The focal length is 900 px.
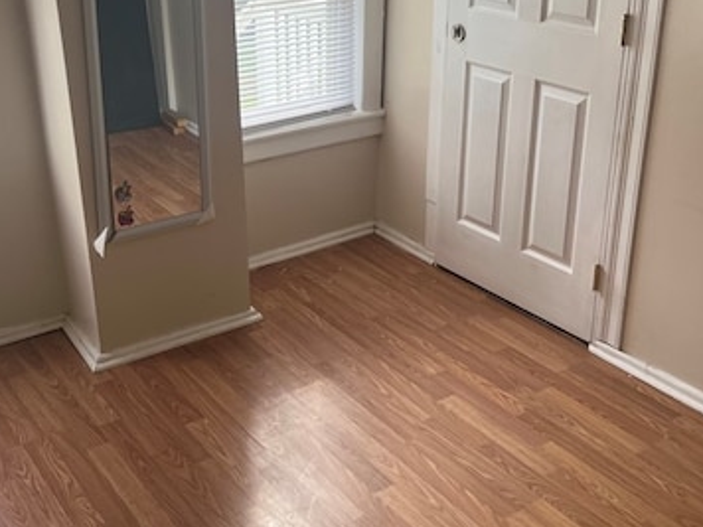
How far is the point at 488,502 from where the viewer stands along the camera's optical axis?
2.24 metres

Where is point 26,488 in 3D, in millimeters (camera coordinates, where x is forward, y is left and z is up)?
(2236, 811, -560)

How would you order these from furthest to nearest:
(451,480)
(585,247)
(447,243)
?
1. (447,243)
2. (585,247)
3. (451,480)

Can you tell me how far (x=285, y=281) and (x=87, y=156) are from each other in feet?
3.33

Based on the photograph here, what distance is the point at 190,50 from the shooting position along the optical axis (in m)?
2.52

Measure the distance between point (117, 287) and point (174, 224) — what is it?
255 millimetres

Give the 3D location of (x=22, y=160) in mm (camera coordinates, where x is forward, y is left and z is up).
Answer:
(2665, 999, 312)

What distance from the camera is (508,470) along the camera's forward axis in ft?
7.69

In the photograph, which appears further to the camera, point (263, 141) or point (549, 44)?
point (263, 141)

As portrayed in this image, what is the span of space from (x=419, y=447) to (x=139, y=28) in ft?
4.49

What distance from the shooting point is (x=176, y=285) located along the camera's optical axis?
2797mm

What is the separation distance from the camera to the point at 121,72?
2.42 meters

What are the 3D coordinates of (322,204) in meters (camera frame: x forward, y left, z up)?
(3.48, 0.11, 0.23)

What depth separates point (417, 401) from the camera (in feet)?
8.58

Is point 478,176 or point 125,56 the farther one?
point 478,176

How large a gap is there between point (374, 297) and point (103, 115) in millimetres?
1193

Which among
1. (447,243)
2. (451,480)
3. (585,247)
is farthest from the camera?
(447,243)

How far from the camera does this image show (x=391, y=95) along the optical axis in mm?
3397

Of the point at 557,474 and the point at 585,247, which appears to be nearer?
the point at 557,474

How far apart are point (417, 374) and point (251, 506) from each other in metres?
0.75

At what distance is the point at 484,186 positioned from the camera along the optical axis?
308 cm

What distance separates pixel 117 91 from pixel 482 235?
137cm

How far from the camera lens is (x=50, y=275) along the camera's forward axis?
2.86 meters
